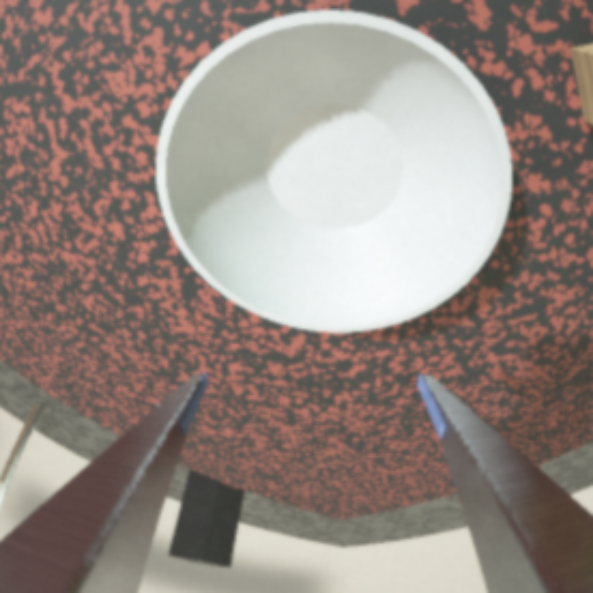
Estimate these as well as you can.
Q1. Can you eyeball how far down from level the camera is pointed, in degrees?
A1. 47 degrees.

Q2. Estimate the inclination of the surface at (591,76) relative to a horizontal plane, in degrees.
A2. 90 degrees.

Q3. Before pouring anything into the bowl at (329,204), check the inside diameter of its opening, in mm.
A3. 152 mm.

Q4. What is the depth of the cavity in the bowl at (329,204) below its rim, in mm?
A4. 38 mm.

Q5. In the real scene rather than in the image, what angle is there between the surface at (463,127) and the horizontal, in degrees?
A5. 47 degrees.

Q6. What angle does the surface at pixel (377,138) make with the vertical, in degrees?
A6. 89 degrees.

